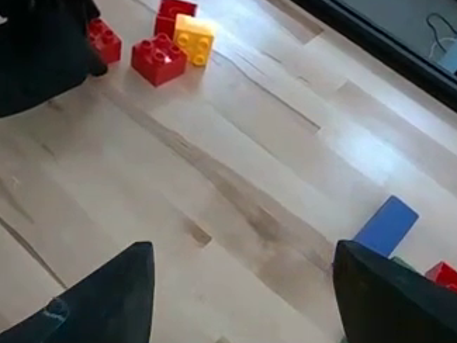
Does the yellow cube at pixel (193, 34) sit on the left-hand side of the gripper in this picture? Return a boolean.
True
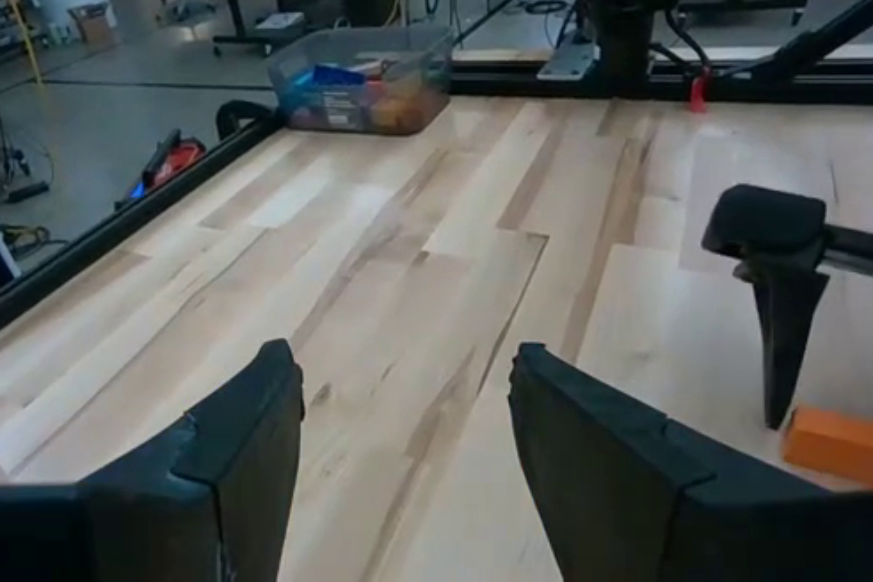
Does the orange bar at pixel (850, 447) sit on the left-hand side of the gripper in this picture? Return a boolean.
False
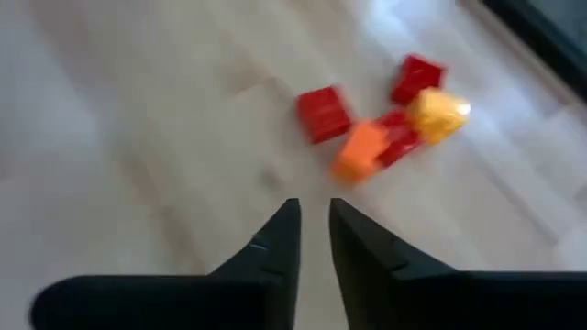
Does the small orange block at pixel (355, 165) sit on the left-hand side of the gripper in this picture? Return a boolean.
False
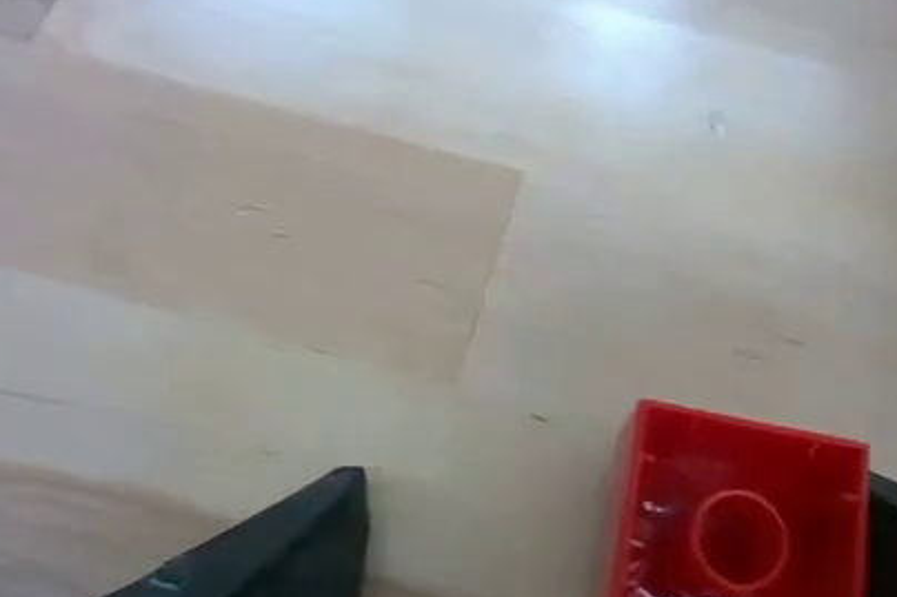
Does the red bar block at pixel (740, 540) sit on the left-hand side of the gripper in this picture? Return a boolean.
False
